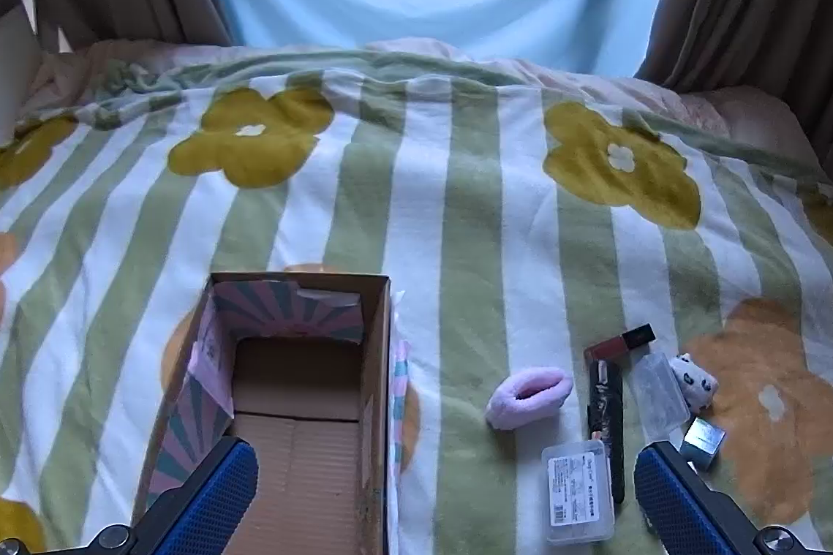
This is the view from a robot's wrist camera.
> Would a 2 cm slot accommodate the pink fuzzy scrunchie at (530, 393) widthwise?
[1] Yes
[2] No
2
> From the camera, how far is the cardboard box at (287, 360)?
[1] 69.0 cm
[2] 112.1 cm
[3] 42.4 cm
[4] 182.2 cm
3
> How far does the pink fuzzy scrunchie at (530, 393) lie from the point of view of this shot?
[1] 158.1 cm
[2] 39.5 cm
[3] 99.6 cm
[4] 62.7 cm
2
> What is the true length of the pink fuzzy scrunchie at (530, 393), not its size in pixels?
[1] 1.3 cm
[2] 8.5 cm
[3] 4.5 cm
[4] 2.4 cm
2
